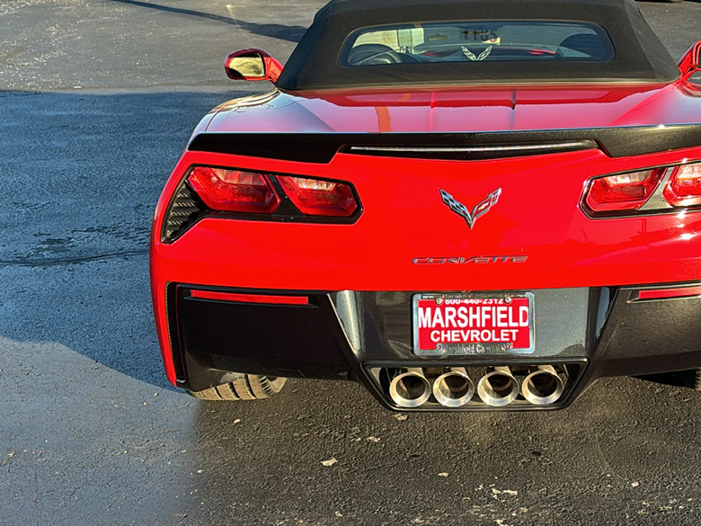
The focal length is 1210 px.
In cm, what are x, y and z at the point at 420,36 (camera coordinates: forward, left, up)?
(481, -28, 91)

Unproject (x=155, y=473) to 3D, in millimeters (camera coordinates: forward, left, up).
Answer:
(3613, 561, -607)

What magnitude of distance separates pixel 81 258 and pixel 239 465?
243 centimetres

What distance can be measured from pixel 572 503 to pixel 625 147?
0.98m

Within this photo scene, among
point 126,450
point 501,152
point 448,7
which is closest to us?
point 501,152

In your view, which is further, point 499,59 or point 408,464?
point 499,59

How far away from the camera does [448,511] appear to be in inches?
129

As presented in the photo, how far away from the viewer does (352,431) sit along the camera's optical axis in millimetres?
3841

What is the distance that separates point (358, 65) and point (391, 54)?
204 millimetres

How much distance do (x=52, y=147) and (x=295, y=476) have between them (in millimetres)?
5413

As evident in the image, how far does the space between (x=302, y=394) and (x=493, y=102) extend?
125 cm

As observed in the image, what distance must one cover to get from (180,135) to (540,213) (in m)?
5.77

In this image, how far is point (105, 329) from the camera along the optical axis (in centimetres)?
484

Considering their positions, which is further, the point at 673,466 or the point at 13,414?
the point at 13,414

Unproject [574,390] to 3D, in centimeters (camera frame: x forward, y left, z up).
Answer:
(326, -61, -35)

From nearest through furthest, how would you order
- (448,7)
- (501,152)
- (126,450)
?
(501,152) < (126,450) < (448,7)

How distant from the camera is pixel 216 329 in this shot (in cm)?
343

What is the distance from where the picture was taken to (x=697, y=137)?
3.22 metres

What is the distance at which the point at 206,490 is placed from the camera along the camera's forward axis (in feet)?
11.5

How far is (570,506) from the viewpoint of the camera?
3258mm

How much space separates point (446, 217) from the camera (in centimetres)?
314

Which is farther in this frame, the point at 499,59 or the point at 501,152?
the point at 499,59

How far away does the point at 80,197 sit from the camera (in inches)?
276
